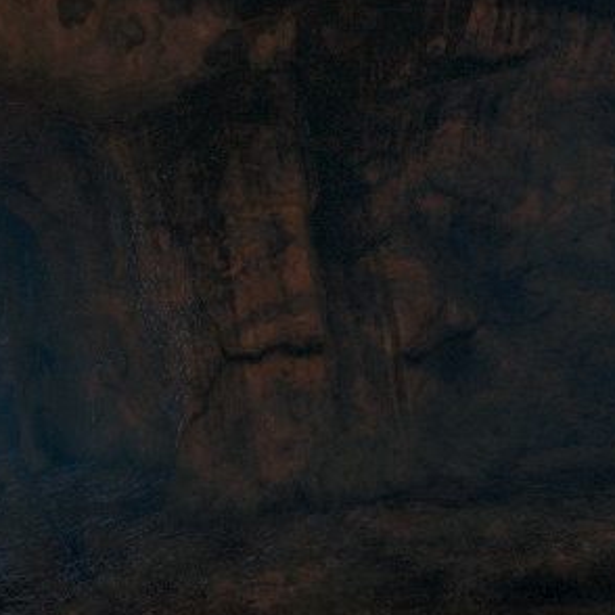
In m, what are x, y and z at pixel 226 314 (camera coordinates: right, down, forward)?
(-0.83, 0.08, 6.88)

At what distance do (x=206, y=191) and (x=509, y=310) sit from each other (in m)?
4.54

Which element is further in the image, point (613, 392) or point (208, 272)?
point (613, 392)

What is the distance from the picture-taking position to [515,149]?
900 cm

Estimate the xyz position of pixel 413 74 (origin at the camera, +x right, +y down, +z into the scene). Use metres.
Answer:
(1.15, -2.54, 7.31)

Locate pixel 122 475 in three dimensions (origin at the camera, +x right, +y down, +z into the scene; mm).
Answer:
(-2738, 2490, 9884)

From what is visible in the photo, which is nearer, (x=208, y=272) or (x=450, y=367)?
(x=208, y=272)

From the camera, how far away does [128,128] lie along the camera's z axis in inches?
293

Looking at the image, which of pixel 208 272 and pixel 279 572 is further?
pixel 208 272

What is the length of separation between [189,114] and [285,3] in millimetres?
1502

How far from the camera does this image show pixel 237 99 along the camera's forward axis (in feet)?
22.6

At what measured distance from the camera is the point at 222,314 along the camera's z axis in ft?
22.6

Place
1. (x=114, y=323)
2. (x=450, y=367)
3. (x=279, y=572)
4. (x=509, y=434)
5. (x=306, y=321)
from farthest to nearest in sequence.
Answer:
1. (x=114, y=323)
2. (x=450, y=367)
3. (x=509, y=434)
4. (x=306, y=321)
5. (x=279, y=572)

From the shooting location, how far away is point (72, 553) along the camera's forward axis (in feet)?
21.7

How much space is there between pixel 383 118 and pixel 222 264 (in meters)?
2.67

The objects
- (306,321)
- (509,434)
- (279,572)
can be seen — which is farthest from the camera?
(509,434)

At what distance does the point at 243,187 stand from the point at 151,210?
54.5 inches

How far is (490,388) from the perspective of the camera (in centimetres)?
853

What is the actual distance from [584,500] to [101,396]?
7.70 m

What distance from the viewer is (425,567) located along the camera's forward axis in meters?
5.05

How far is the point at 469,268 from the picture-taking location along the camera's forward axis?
962 centimetres

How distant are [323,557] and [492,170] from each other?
18.4 feet

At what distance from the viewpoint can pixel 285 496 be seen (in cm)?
690
